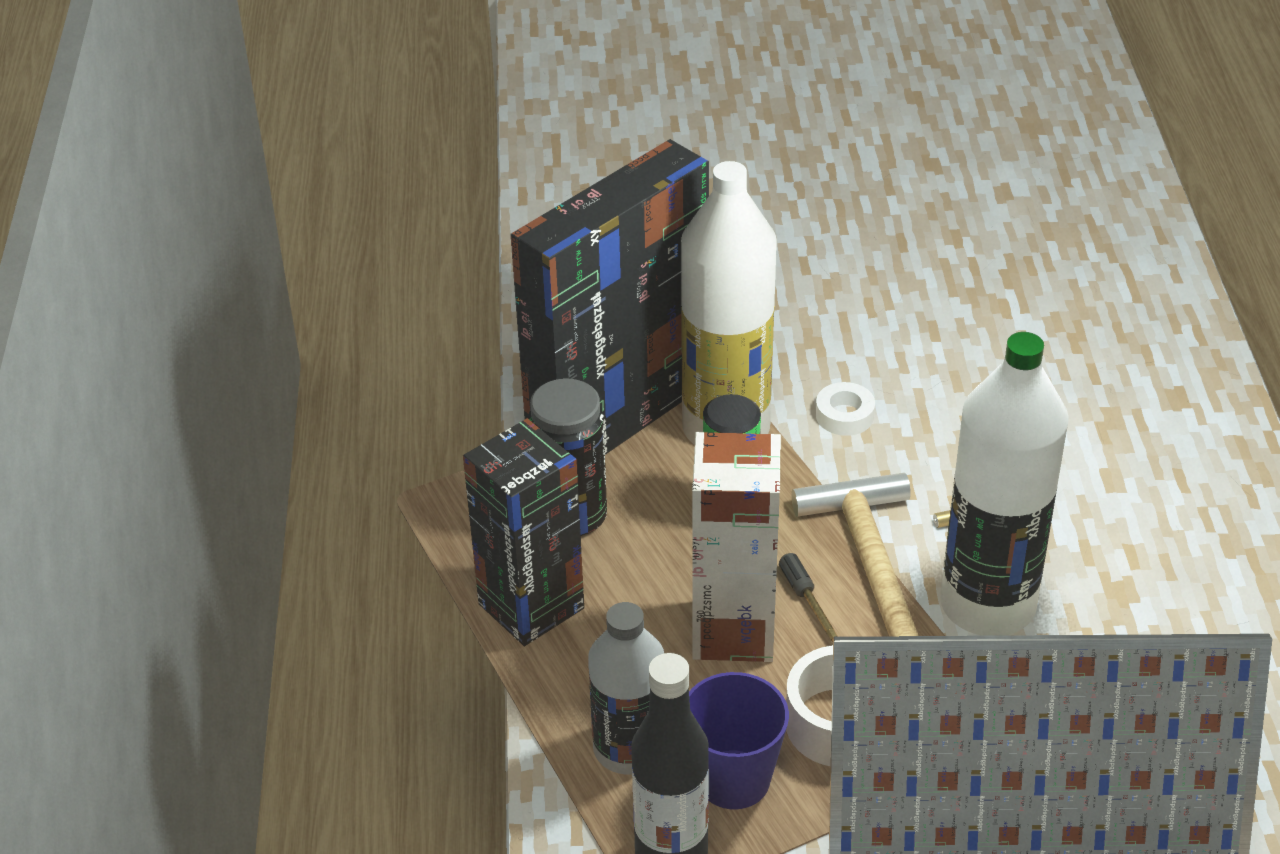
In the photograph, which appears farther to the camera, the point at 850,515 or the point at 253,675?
the point at 253,675

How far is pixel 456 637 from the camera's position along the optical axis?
2706 millimetres

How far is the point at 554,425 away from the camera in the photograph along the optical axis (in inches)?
73.35

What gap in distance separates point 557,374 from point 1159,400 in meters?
0.62

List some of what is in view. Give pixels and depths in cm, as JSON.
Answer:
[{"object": "box", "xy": [734, 545], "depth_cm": 174.7}]

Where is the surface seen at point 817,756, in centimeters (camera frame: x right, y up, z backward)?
(15.1, -28.0, -176.1)

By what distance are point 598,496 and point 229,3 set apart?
3.329 ft

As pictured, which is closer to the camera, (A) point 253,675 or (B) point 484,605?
(B) point 484,605

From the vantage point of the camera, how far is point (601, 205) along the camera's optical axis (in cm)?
187.9

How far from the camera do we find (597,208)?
187.6 cm

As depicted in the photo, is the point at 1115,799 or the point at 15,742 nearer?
the point at 15,742

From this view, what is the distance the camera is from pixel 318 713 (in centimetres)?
261.7

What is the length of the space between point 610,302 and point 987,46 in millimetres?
867

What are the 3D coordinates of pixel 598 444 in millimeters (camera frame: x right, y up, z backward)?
(-38, -16, -1897)

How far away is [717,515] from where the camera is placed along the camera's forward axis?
1724mm

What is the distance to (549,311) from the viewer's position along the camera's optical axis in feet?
6.13

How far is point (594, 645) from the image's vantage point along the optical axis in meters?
1.70

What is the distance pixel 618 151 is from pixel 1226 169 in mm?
1409
